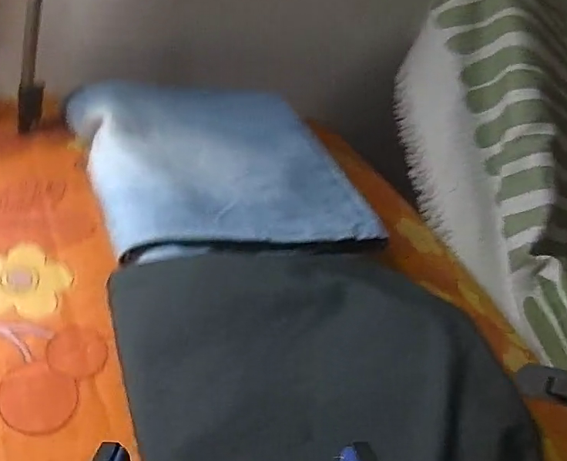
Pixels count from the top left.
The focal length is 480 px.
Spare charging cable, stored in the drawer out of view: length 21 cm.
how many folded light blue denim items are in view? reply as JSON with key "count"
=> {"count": 1}
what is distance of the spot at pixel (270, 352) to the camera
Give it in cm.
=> About 24.1 cm
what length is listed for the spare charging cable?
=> 21 cm
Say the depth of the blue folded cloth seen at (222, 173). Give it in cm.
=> About 38.7 cm
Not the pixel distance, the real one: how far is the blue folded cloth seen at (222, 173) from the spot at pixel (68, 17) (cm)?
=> About 24.0 cm
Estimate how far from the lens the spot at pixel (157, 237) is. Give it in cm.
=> About 29.5 cm
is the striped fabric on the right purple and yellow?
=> No, its stripes are green and white.
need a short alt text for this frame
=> Folded blue denim and a dark grey cloth lie on an orange floral surface, with a striped fringed fabric to the right.
